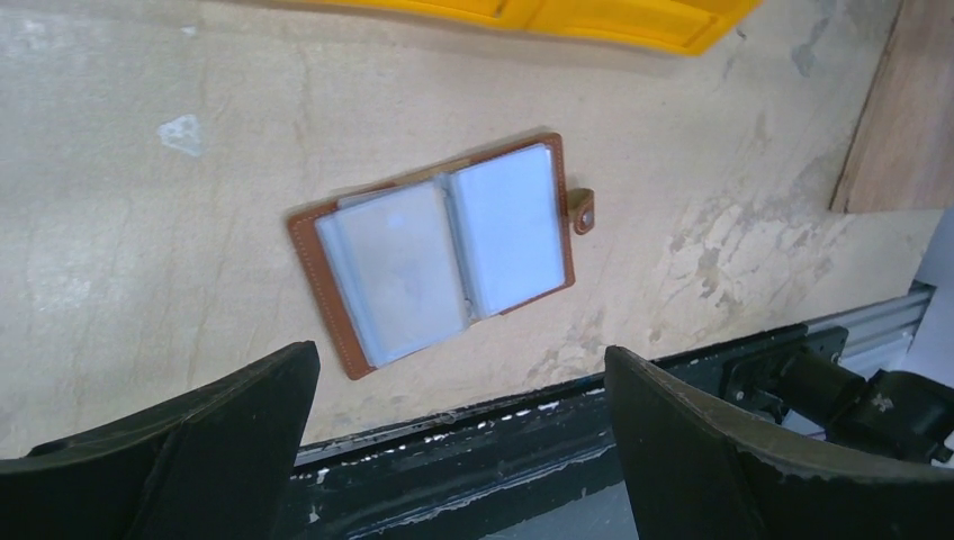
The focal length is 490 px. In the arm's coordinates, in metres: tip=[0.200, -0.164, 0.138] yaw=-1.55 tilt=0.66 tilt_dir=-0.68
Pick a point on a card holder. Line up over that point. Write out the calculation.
Card holder: at (435, 250)
Where the gripper would land: (362, 247)
Offset right in the picture ≈ 0.040 m
Offset up in the picture ≈ -0.007 m
Picture right, in the arm's axes = (cos(yaw), sin(yaw)) = (cos(-1.55), sin(-1.55)) = (0.021, -1.000)
Picture up, in the arm's axes = (-sin(yaw), cos(yaw)) = (1.000, 0.021)
Move = offset right * picture right + offset up * picture up = 0.040 * (0.021, -1.000) + (-0.007) * (1.000, 0.021) = (-0.006, -0.040) m
Goal = tip + move = (0.200, -0.164) + (-0.006, -0.040) = (0.194, -0.204) m
Distance to move = sqrt((-0.006)^2 + (-0.040)^2) = 0.040 m
Already lined up (within 0.02 m)? 0.040 >= 0.02, so no
